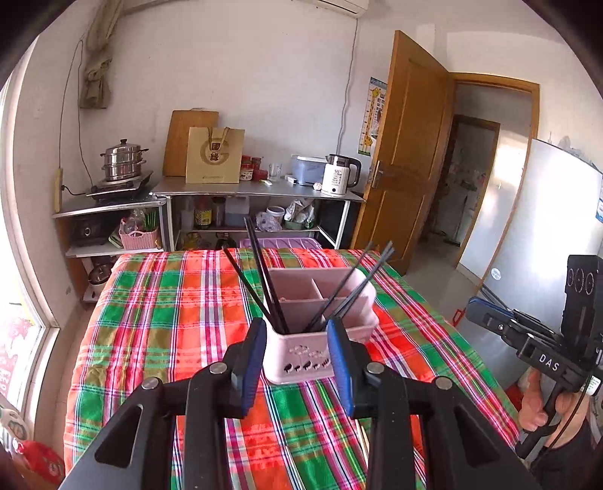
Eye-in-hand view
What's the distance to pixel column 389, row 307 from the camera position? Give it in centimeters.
50
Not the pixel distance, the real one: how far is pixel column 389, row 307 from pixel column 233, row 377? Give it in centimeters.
49
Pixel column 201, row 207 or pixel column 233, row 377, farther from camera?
pixel column 201, row 207
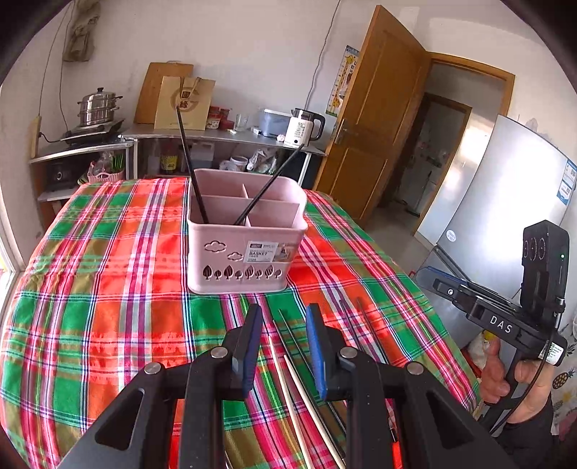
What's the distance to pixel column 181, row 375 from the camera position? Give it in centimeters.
6
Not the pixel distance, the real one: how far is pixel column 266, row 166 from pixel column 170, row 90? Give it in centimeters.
87
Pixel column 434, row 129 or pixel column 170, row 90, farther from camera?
pixel column 434, row 129
